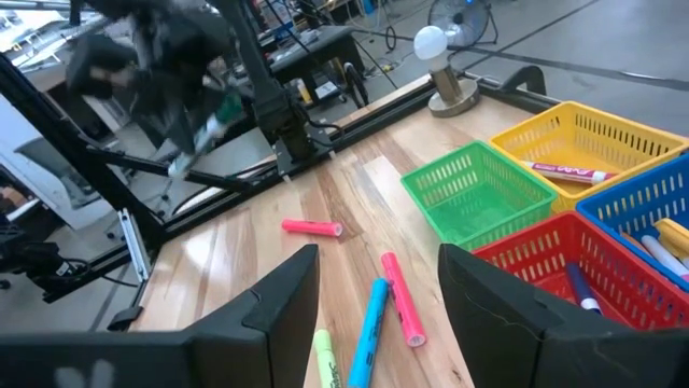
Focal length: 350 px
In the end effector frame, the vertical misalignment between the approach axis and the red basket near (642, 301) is 3.9 in down.
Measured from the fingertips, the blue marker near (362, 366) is 9.6 in away.
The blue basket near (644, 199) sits 12.3 in from the gripper's fingertips.
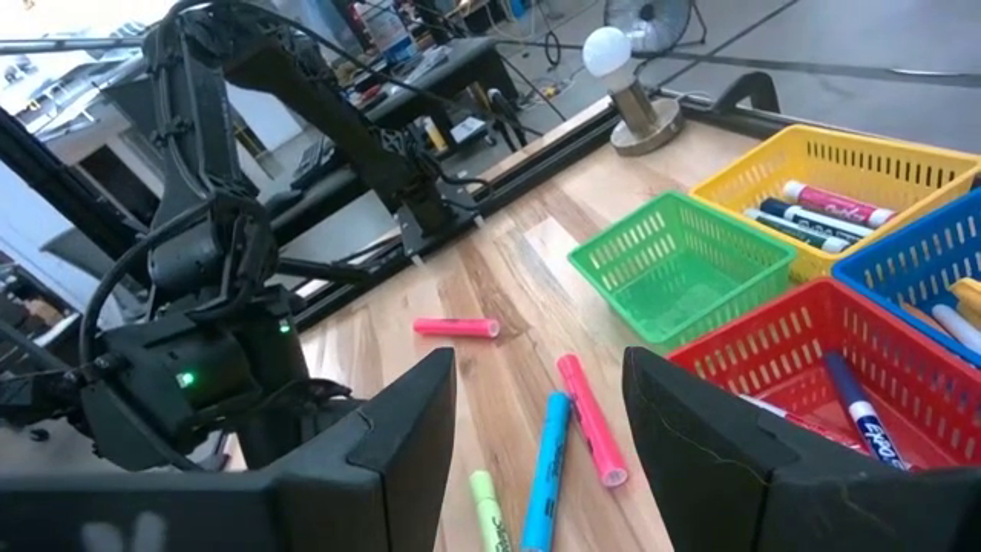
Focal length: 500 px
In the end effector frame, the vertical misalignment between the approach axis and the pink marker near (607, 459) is 6.5 in down.
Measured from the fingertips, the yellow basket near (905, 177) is 15.1 in away.
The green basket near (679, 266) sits 14.7 in from the gripper's fingertips.
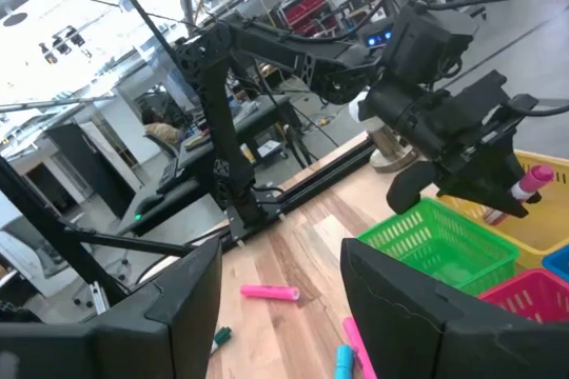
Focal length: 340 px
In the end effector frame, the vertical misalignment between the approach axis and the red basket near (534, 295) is 5.0 in down.
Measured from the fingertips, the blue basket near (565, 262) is 12.1 in away.
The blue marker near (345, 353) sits 12.3 in from the gripper's fingertips.
